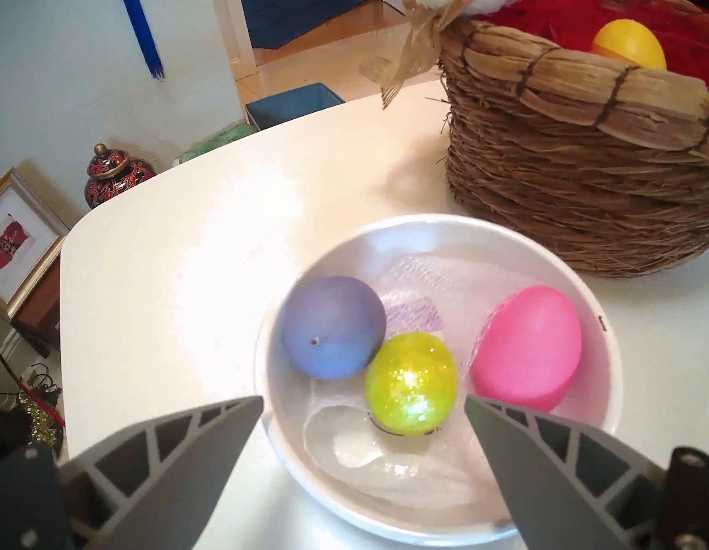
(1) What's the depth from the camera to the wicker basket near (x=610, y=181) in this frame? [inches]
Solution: The depth is 6.3 inches.
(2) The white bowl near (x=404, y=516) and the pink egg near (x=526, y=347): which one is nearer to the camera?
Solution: The white bowl, it seems.
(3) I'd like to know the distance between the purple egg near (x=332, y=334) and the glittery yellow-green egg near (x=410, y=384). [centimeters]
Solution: 3.4 centimeters
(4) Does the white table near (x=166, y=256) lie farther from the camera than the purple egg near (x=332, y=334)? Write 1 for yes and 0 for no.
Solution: 1
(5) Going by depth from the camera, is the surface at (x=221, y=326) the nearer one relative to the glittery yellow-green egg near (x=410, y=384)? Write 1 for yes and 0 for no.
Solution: 0
